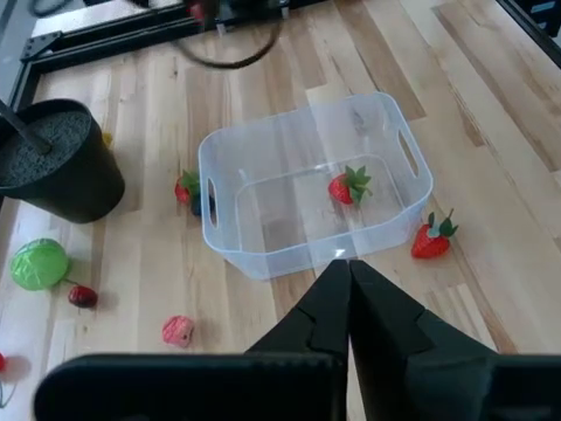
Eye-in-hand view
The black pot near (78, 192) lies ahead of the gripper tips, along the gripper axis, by 27.2cm.
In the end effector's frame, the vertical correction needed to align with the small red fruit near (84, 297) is 14.4cm down.
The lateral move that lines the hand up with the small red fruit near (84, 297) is 23.8cm to the left.
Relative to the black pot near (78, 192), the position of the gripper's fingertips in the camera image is lower.
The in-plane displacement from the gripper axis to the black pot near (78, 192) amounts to 25.8cm to the left and 5.5cm down.
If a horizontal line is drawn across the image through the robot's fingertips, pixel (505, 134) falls above it.
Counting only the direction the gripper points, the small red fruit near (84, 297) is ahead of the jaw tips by 21.6cm.
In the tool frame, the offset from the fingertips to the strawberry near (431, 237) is 9.2cm to the right, 8.4cm down and 22.3cm forward.
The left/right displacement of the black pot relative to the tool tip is 25.8cm to the left.
